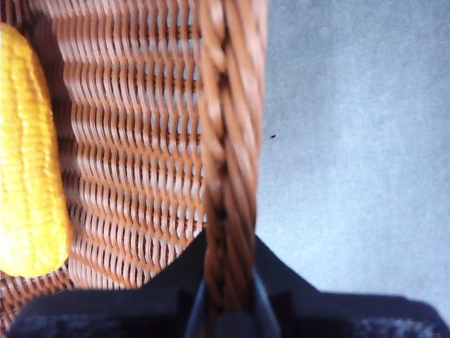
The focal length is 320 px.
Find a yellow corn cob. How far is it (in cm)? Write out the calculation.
Pixel: (28, 155)
Edges: (35, 53), (35, 276)
Apparent size = 276 − 53 = 223 px
Real size ≈ 13.5 cm
Depth = focal length × real size / apparent size = 320 × 13.5 / 223 = 19.4 cm
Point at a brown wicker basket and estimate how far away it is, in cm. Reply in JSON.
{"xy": [141, 141], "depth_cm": 18.1}
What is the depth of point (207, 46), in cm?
7.9
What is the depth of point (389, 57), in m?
0.279
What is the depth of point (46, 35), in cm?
20.3
